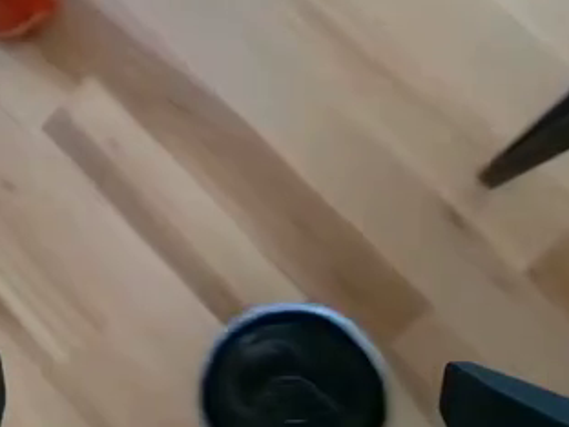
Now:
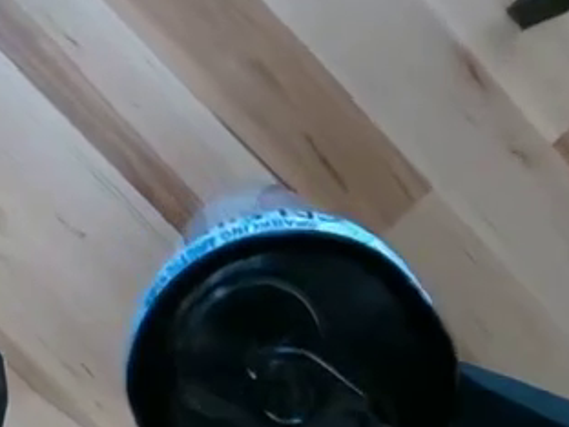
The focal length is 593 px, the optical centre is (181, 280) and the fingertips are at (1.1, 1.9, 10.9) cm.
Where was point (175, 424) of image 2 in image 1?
out of view
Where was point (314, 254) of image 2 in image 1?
[310, 327]
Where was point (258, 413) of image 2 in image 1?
[273, 416]
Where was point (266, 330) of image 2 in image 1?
[278, 369]
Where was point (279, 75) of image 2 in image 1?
[313, 228]
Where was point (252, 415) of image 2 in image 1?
[270, 417]
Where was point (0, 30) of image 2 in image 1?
[114, 192]
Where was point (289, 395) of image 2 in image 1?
[291, 405]
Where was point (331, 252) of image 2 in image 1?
[320, 327]
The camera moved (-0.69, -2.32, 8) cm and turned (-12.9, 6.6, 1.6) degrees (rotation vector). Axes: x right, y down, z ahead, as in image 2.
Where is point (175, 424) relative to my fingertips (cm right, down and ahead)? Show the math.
Same point in image 1: out of view, so can't triangulate
Depth ~ 10.4 cm
Right of the camera = (x - centre x) * depth / focal length = (175 - 181) * 10.4 / 593 = -0.1 cm
Down from the camera = (y - centre y) * depth / focal length = (424 - 280) * 10.4 / 593 = 2.5 cm
From the fingertips = (right, down, depth) - fingertips = (-0.1, 2.5, 10.4) - (1.1, 1.9, 10.9) = (-1.2, 0.6, -0.5) cm
Would closing now pinch that exact spot? yes
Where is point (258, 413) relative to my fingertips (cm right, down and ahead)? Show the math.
Same point in image 1: (273, 416)
Lens distortion: small
Corrected for the turn = (273, 416) rotated by (12.9, -6.6, -1.6) degrees = (204, 278)
Shift in y = 278 - 413 = -135 px
Pixels from centre = 278 - 280 = -2 px
Depth = (focal length * move down - pixels from centre * move ahead) / shift = (593 * (-2.32) - (-2) * 8) / (-135) = (-1375.76 - (-16)) / (-135) = -1359.76 / (-135) = 10.1 cm
Right of the camera = (x - centre x) * depth / focal length = (258 - 181) * 10.1 / 593 = 1.3 cm
Down from the camera = (y - centre y) * depth / focal length = (413 - 280) * 10.1 / 593 = 2.3 cm
From the fingertips = (right, down, depth) - fingertips = (1.3, 2.3, 10.1) - (1.1, 1.9, 10.9) = (0.2, 0.4, -0.8) cm
Would closing now pinch that exact spot? yes
